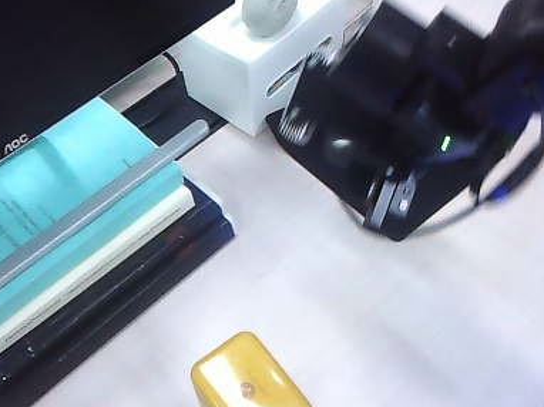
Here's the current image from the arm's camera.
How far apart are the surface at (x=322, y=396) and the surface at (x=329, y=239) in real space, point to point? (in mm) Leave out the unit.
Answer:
167
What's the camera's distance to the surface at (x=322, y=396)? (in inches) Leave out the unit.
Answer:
23.7
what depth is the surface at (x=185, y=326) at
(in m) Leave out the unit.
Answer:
0.644
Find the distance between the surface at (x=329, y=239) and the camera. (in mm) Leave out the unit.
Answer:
697
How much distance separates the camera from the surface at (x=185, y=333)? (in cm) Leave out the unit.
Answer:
63.9
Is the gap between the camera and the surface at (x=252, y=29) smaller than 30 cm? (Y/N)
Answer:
N
